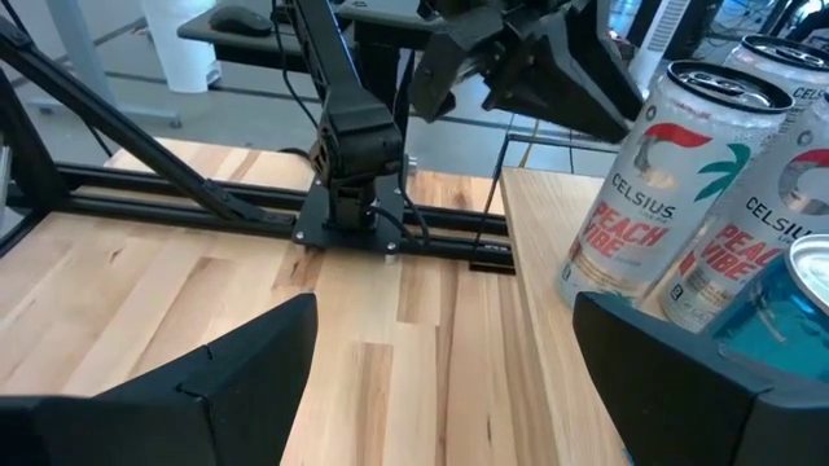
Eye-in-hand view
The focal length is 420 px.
Question: In the camera image, with column numbers increasing rightward, does the blue can located at (770,328) have a larger or smaller column number than the gripper?
a. smaller
b. larger
Answer: b.

Question: Scanning this photo from bottom to top, which of the red-lettered can located at (775,212) or the blue can located at (770,328) do you reach last?
a. the blue can
b. the red-lettered can
Answer: b.

Question: If you ran np.fliplr on the photo, which side would the blue can located at (770,328) appear on, right or left?
a. left
b. right
Answer: a.

